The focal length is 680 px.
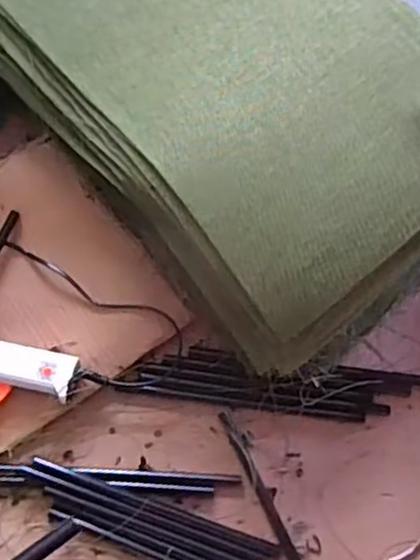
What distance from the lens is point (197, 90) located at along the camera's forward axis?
2.181 feet

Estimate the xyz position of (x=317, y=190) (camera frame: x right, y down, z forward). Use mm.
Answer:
(102, -85, 640)

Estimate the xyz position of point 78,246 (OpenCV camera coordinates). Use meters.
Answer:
(-0.149, -0.038, 0.769)

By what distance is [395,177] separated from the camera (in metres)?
0.644

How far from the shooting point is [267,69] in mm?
666

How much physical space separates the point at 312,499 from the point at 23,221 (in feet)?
1.440

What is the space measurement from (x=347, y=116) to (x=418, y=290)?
22.5 cm

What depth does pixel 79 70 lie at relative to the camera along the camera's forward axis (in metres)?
0.691

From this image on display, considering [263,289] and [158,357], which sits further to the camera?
[158,357]

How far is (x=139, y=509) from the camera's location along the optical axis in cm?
71.9

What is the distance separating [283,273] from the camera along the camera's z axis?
63.5 centimetres

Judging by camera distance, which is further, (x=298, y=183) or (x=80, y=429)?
(x=80, y=429)

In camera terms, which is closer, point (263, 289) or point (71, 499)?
point (263, 289)

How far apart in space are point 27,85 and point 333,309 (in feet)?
1.307

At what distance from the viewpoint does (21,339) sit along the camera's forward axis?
0.760 meters

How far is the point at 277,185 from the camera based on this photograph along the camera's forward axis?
64.0cm

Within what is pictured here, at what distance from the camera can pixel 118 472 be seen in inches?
28.70

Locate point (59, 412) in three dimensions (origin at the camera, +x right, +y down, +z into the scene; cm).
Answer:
(-15.8, 13.9, 72.6)

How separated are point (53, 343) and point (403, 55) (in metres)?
0.479

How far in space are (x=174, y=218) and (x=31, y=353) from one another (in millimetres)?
226

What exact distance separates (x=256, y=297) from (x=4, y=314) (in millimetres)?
308
